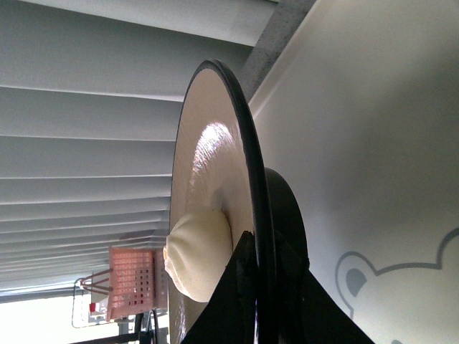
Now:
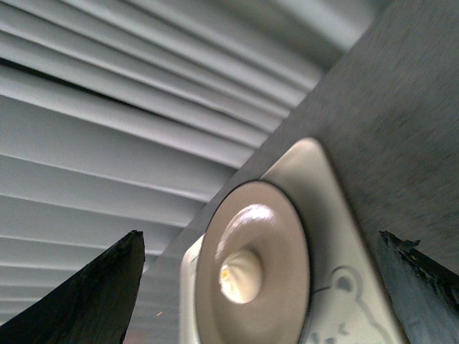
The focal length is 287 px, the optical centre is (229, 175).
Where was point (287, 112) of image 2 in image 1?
out of view
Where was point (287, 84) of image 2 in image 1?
out of view
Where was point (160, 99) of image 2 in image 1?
out of view
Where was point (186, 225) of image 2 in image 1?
hidden
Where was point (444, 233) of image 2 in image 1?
out of view
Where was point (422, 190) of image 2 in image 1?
out of view
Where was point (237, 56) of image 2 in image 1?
out of view
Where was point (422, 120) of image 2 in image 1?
out of view
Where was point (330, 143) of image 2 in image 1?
out of view
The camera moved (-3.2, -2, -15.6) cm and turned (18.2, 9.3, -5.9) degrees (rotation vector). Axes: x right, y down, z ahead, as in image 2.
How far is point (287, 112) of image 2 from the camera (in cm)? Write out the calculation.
Match in image 1: out of view, so can't triangulate
Depth: about 38.0 cm
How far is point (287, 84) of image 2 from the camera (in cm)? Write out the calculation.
Match in image 1: out of view, so can't triangulate
Depth: about 34.0 cm
